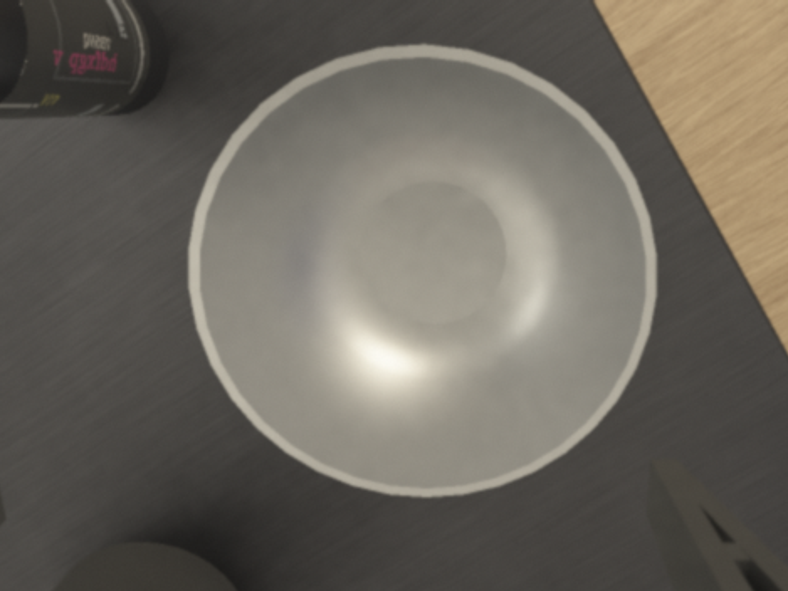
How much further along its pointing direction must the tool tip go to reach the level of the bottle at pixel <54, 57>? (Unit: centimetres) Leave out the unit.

8.0

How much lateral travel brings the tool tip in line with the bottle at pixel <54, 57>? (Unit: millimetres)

80 left

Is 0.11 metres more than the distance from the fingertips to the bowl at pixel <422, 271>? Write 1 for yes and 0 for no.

0

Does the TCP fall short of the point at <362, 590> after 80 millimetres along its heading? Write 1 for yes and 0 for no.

1

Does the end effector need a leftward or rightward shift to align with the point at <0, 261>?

left

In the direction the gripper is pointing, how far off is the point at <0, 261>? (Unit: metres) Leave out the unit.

0.145

